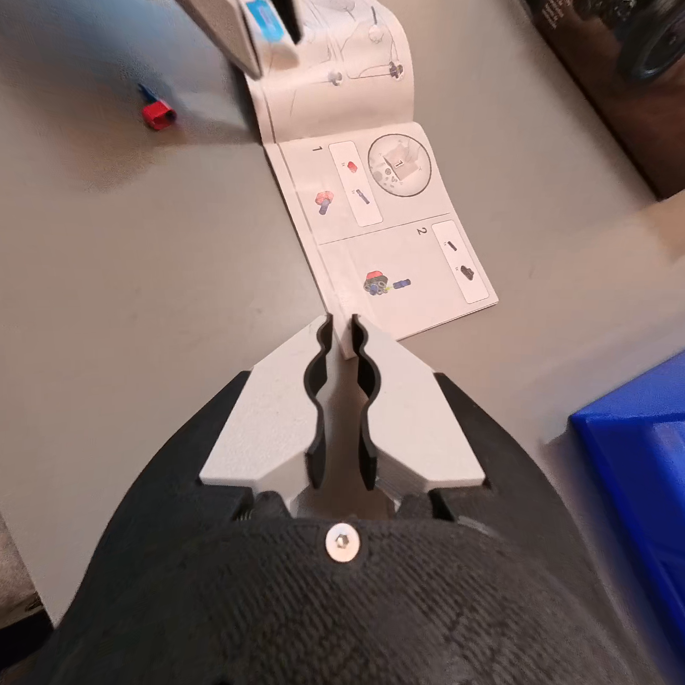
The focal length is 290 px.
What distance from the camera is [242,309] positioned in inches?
5.82

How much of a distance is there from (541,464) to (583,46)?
0.316 meters

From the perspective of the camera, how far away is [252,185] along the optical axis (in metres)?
0.164

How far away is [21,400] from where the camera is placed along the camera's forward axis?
0.399 feet

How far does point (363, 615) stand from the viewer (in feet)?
0.137

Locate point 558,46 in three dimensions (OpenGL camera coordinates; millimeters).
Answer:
(179, 244, -237)

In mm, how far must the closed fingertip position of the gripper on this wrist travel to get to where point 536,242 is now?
148

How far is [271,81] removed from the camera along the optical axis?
16.0 cm

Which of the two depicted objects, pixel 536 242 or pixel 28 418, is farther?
pixel 536 242

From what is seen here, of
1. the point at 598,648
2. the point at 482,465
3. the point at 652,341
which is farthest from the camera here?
the point at 652,341

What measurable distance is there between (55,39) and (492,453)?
0.291 metres

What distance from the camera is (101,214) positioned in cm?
14.5

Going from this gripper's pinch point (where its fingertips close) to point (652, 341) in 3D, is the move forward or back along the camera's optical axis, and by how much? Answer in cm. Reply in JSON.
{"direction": "forward", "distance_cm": 4.3}

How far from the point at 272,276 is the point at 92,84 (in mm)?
147

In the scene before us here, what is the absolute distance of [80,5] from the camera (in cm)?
16.7

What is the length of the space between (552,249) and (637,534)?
16.8 cm

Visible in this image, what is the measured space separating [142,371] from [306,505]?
9.8 cm

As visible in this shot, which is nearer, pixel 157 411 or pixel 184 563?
pixel 184 563

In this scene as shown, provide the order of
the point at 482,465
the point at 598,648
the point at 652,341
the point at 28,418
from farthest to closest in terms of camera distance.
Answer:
the point at 652,341, the point at 28,418, the point at 482,465, the point at 598,648

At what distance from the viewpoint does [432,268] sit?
17.4cm

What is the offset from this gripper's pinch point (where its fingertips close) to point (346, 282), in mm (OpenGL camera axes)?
(2, 20, -10)

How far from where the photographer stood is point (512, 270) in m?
0.186

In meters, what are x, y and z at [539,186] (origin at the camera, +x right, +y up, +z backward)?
(0.141, 0.112, -0.206)

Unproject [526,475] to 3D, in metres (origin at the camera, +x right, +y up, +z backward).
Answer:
(0.041, -0.030, -0.064)

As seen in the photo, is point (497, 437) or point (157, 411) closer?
point (497, 437)

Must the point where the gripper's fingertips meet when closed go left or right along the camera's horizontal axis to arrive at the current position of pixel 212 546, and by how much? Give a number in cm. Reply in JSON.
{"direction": "left", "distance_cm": 2.2}

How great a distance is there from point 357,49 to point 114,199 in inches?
6.51
